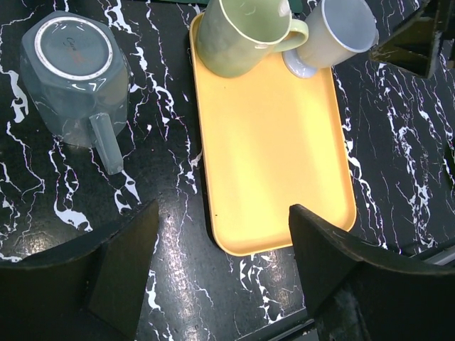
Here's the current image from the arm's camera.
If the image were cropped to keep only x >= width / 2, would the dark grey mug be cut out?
yes
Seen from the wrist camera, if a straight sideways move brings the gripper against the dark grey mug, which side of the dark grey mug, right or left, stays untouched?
left
